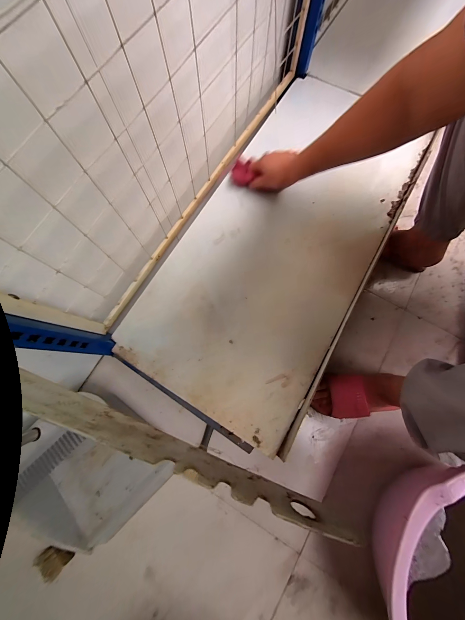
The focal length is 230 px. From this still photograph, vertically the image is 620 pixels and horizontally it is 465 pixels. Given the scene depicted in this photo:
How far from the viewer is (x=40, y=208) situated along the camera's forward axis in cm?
27.2

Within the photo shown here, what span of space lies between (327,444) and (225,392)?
277 millimetres

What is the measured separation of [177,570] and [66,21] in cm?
91.7

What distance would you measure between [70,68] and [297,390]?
53.5cm

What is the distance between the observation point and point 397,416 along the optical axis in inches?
20.30

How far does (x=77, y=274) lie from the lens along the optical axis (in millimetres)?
359

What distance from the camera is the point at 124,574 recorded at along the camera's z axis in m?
0.530

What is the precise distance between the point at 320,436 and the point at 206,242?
1.677 feet

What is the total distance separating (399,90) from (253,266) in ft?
1.077

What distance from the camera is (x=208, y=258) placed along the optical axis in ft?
1.684

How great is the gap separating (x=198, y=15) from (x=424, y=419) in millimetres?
638

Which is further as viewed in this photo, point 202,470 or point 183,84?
point 183,84

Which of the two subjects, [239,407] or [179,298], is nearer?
[239,407]

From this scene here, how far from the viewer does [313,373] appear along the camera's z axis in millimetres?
449

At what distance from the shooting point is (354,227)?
1.736 ft

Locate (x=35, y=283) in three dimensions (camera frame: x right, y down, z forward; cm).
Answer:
(-27.5, -3.7, 32.1)

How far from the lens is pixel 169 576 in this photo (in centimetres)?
50.3

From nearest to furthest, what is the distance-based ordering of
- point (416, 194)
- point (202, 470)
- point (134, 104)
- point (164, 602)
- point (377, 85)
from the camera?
point (202, 470) → point (377, 85) → point (134, 104) → point (164, 602) → point (416, 194)

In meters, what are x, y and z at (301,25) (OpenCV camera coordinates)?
(0.166, -0.682, 0.552)

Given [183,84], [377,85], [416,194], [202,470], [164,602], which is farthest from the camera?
[416,194]

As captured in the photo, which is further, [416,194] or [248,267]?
[416,194]

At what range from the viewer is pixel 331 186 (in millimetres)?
548

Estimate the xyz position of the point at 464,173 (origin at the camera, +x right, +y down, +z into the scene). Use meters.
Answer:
(0.342, -0.201, 0.340)
